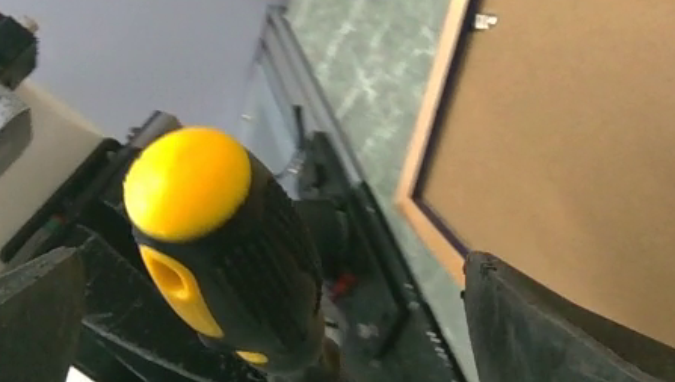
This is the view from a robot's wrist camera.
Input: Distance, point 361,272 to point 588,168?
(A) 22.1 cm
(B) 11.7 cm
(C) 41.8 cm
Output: A
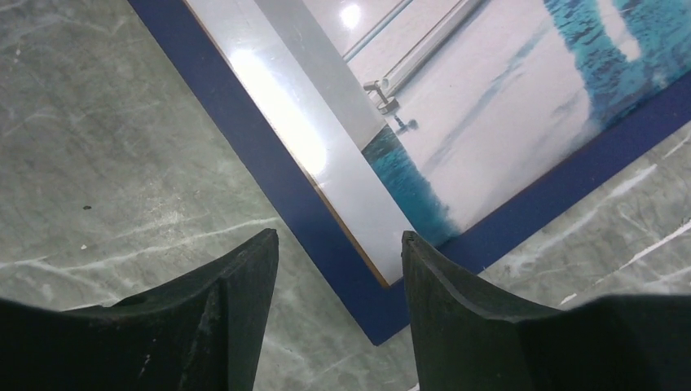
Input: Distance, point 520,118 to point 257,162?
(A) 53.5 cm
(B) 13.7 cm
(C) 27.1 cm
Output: B
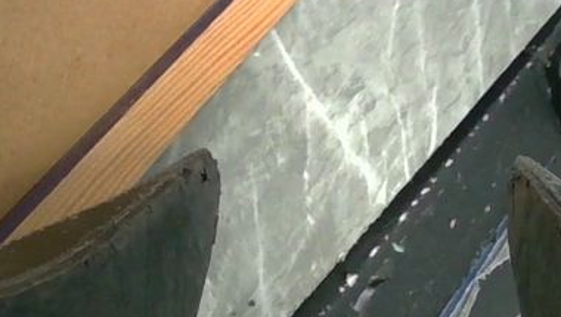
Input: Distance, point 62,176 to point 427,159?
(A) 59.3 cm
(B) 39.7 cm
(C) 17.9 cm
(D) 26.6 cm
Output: C
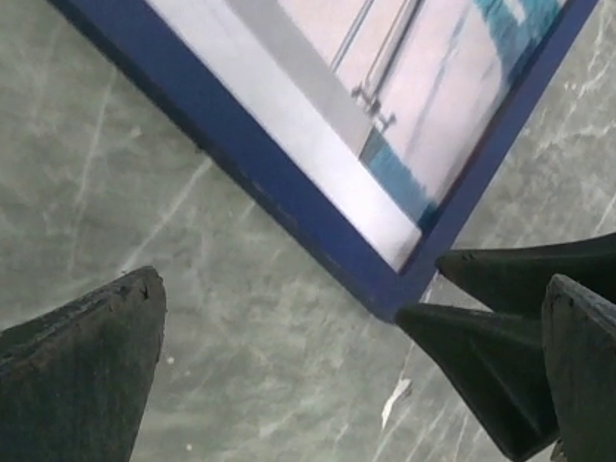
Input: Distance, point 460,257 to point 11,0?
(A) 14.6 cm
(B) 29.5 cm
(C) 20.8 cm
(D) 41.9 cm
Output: C
